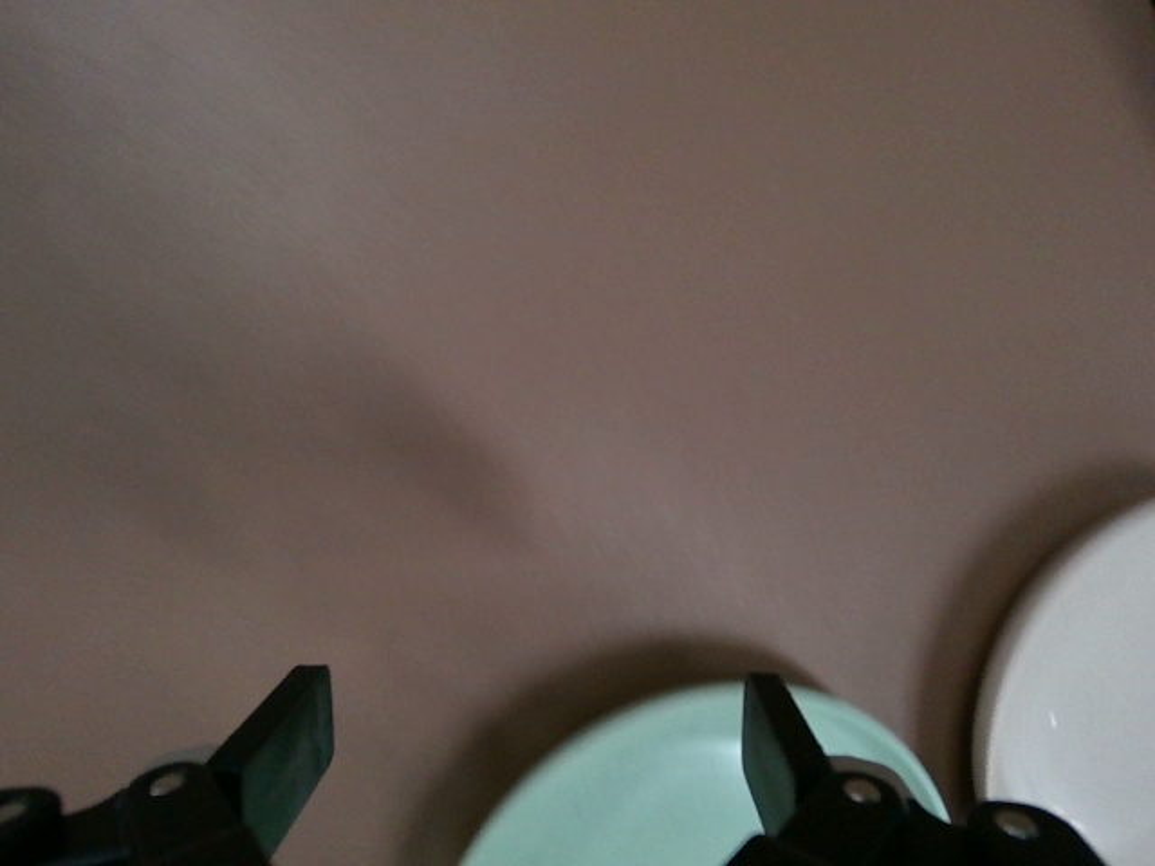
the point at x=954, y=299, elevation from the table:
0.0 centimeters
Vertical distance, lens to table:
23.0 centimeters
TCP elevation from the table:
7.3 centimeters
